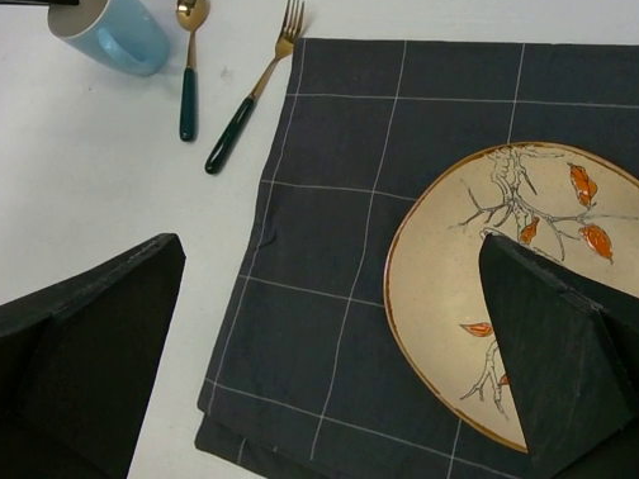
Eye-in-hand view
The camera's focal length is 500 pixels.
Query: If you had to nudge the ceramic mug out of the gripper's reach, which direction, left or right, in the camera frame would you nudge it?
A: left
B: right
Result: A
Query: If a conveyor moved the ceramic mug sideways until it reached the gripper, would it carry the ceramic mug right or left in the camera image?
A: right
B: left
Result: A
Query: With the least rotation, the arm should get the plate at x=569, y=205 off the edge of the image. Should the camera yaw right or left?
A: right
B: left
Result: B
